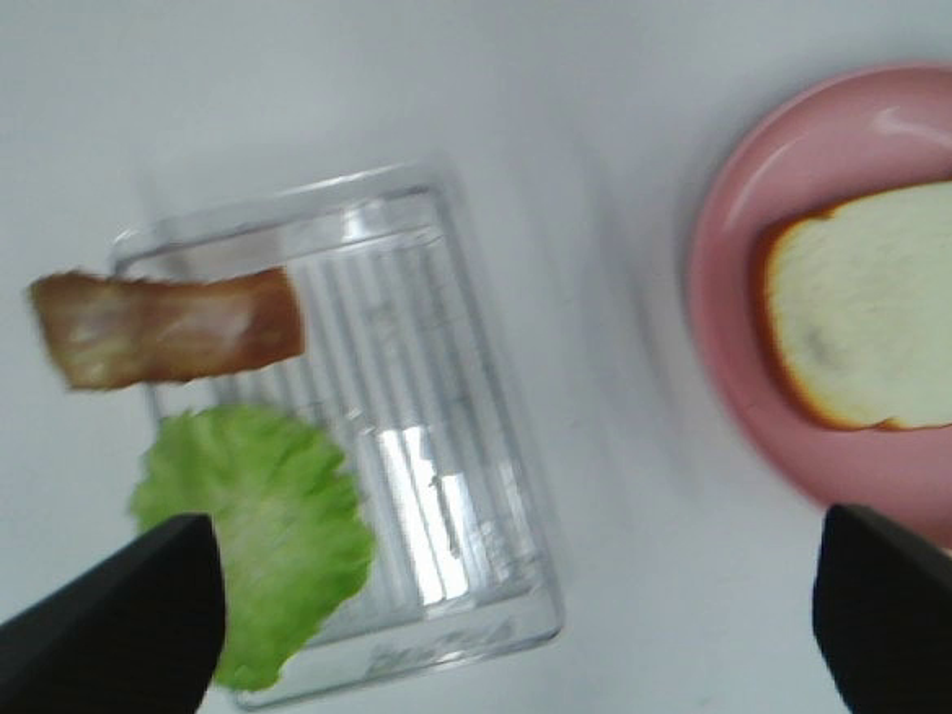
Question: Tool tip moves 19 inches along its heading. Still short of the plate at pixel [907, 123] afterwards?
Answer: Nope

Question: Advance the TCP 20 inches along its approach direction: would it remain short of the white toy bread slice at pixel [903, 294]?
Answer: Nope

Question: Say whether the white toy bread slice at pixel [903, 294] is left of the gripper.
Answer: Nope

Question: How much do the fingers need to go left or right to get in line with the plate at pixel [907, 123], in inches? Round it.
Answer: Relative to the jaws, the side-to-side position of the plate at pixel [907, 123] is 7 inches right.

